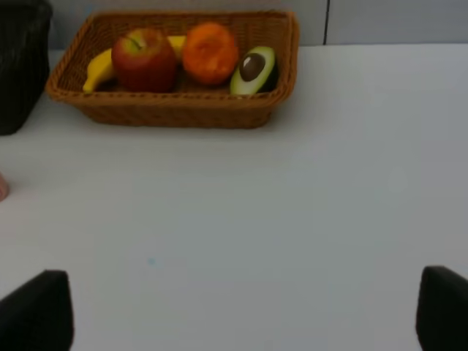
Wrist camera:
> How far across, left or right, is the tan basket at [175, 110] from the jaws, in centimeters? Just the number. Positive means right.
-7.1
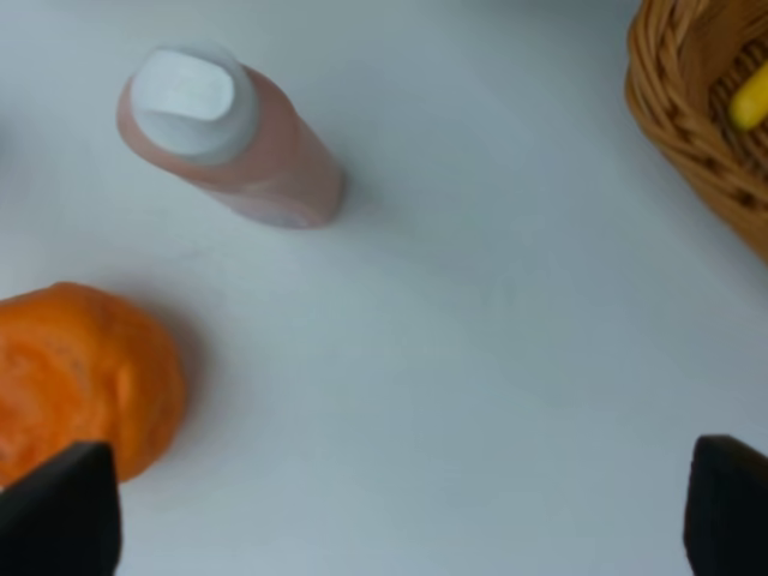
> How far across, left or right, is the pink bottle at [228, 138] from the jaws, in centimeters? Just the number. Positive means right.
-3.9
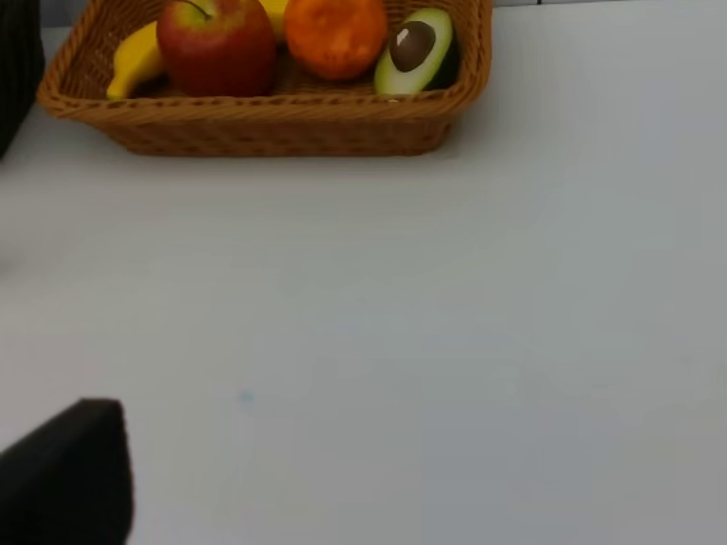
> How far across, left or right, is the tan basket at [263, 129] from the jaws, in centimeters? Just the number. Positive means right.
-10.5
